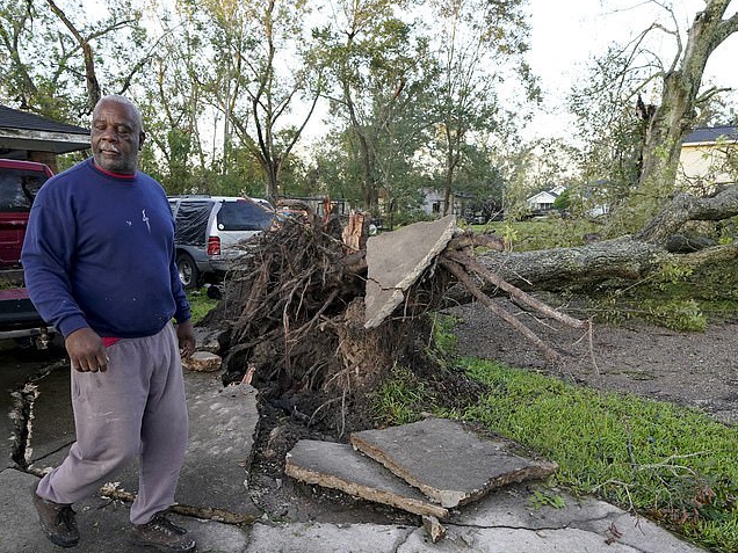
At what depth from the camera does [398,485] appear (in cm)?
274

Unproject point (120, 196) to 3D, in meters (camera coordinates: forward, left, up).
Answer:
(2.14, 1.02, 0.33)

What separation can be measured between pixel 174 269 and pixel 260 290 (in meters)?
2.04

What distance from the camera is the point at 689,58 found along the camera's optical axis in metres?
12.9

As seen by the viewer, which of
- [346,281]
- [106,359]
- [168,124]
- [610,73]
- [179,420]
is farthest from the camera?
[168,124]

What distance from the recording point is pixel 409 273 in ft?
10.4

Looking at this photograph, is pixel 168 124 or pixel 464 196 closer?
pixel 168 124

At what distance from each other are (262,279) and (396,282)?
1728 millimetres

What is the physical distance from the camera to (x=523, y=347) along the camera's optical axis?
586cm

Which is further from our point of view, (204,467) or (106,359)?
(204,467)

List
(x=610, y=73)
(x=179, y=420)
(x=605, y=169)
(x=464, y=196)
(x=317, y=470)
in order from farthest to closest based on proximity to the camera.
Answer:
(x=464, y=196), (x=610, y=73), (x=605, y=169), (x=317, y=470), (x=179, y=420)

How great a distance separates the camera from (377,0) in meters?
23.1

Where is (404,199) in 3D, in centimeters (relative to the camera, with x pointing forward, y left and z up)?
(2847, -191, 415)

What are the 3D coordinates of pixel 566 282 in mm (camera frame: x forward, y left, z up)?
(6366, -2396, -71)

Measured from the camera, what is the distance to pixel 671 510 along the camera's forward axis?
2663 millimetres

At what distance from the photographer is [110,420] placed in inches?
80.8

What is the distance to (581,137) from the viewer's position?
17.7 metres

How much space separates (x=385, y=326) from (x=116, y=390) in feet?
6.98

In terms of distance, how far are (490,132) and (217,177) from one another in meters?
14.7

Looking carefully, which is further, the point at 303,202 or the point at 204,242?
the point at 204,242

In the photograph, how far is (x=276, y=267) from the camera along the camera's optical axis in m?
4.62

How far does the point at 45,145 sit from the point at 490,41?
22.6 meters

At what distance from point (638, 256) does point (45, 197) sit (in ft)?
21.2
